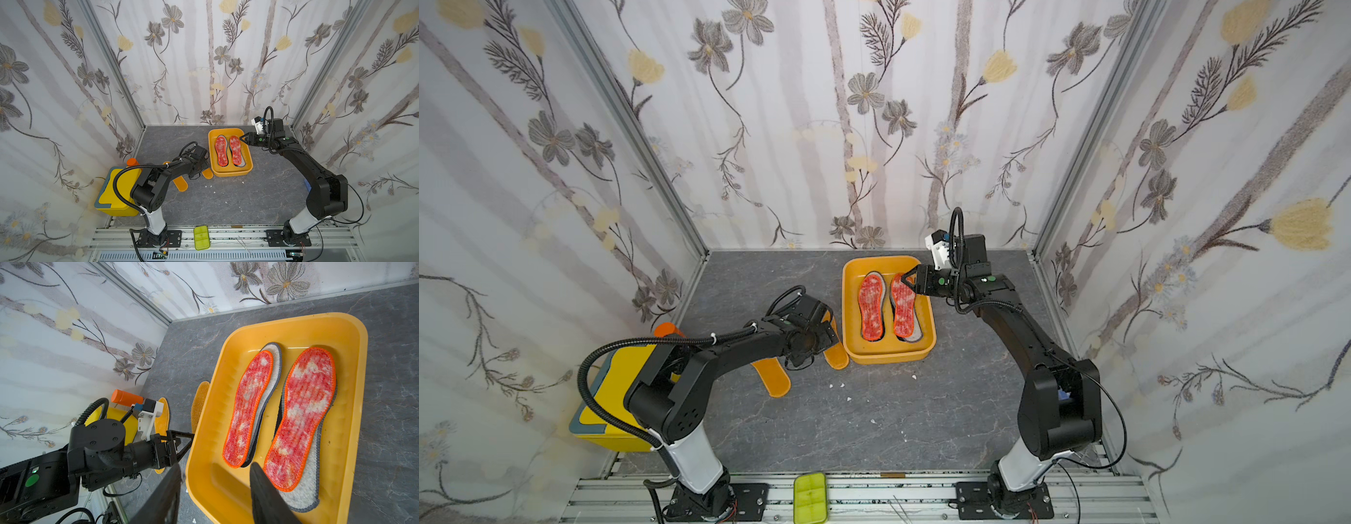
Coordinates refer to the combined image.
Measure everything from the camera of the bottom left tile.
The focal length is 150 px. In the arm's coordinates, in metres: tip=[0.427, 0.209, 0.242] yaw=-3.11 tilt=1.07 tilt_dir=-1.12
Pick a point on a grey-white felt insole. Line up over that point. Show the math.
Grey-white felt insole: at (301, 497)
Spot straight below the gripper: (286, 472)
Gap right in the picture ≈ 0.013 m
Gap up in the picture ≈ -0.032 m
Picture right, in the arm's axes = (cos(yaw), sin(yaw)) = (cos(-3.11), sin(-3.11)) = (-1.000, -0.032)
Picture up, in the arm's axes = (-sin(yaw), cos(yaw)) = (0.032, -1.000)
Move = gap right · picture right + gap up · picture up = 0.013 · (-1.000, -0.032) + (-0.032) · (0.032, -1.000) = (-0.014, 0.032) m
Goal = tip + move = (0.427, 0.209) + (-0.014, 0.032) = (0.413, 0.241) m
Length of the move = √((-0.014)² + 0.032²) = 0.035 m
Lined up before the move (within 0.02 m)? 0.035 ≥ 0.02, so no
